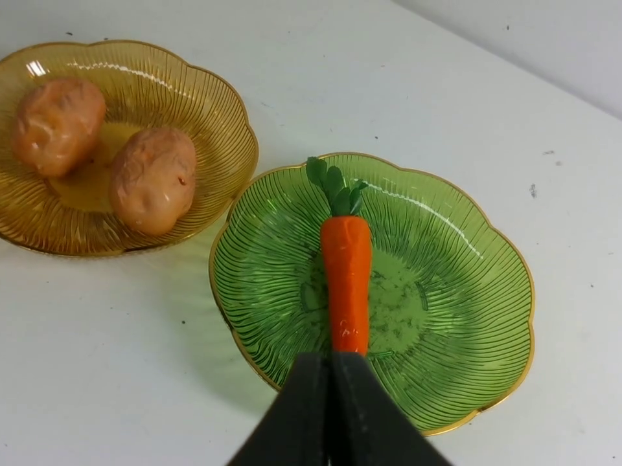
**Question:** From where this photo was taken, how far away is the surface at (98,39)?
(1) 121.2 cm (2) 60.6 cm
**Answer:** (2)

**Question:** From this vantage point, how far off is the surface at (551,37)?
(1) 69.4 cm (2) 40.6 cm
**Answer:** (1)

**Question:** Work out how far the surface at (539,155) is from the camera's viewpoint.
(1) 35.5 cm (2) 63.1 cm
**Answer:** (2)

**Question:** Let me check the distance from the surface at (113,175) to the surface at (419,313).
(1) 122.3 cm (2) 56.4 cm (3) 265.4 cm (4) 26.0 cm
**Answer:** (4)

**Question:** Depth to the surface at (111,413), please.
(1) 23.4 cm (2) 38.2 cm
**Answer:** (2)

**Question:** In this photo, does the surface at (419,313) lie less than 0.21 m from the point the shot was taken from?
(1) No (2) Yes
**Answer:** (1)

